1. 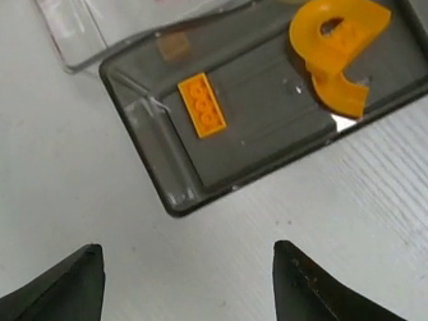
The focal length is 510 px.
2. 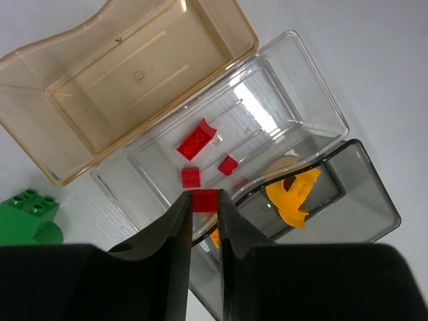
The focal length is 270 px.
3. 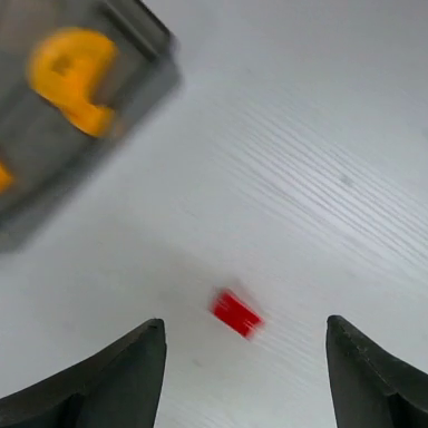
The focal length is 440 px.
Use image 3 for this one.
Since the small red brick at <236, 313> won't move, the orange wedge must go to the right in the image to meet it.
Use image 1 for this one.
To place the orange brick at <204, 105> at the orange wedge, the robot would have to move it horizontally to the right in the image.
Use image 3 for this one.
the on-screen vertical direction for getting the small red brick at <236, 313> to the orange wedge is up
